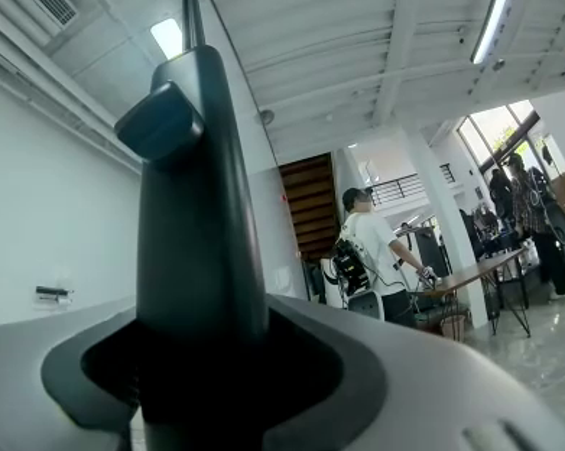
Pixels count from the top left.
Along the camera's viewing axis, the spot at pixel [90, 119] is 1.17 m out.
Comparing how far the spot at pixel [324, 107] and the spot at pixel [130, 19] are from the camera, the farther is the spot at pixel [324, 107].
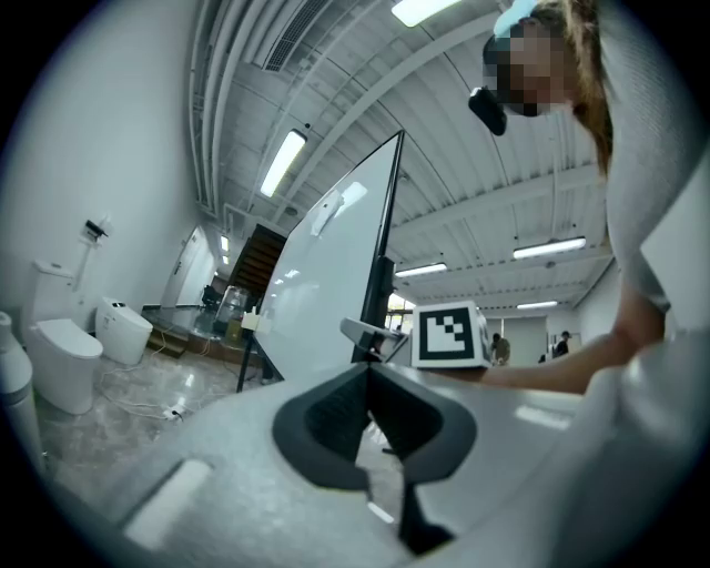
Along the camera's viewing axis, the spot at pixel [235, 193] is 2.38 m out.
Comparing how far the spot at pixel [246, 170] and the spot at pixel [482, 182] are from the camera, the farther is the spot at pixel [246, 170].
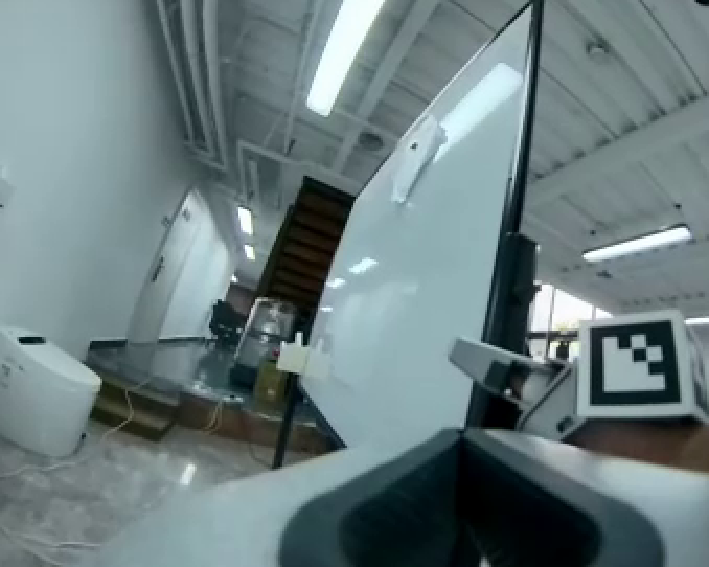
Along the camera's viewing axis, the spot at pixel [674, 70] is 0.92 m out.
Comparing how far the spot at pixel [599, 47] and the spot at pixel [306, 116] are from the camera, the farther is the spot at pixel [306, 116].
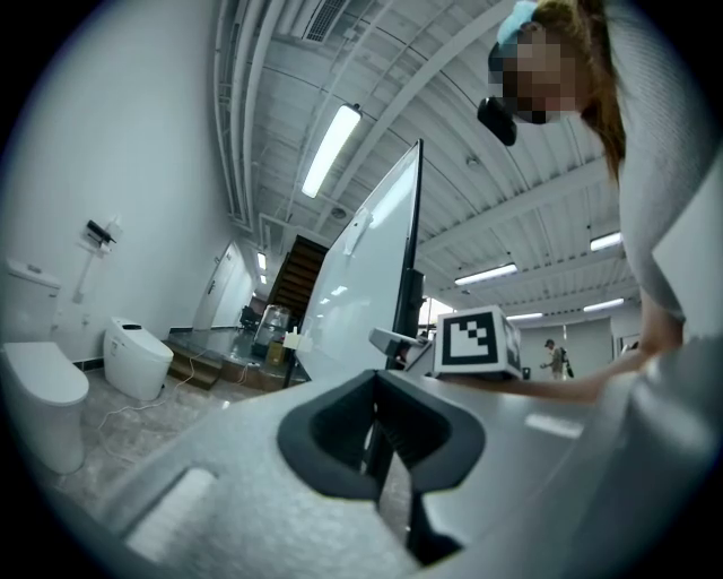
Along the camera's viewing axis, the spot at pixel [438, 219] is 2.15 m out.
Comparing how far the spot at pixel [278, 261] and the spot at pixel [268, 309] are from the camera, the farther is the spot at pixel [278, 261].
